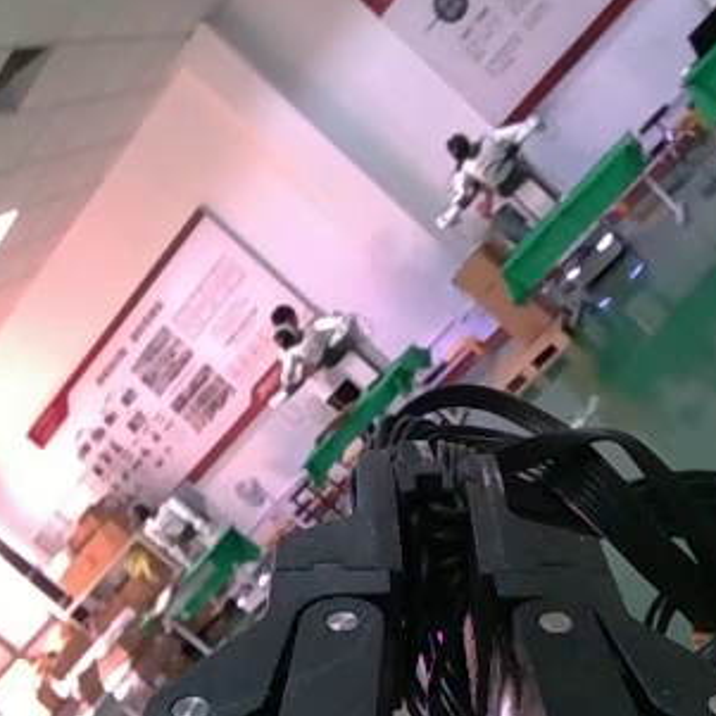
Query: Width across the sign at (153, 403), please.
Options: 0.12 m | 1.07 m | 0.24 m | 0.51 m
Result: 1.07 m
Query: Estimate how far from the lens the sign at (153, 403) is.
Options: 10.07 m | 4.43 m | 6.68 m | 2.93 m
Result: 6.68 m
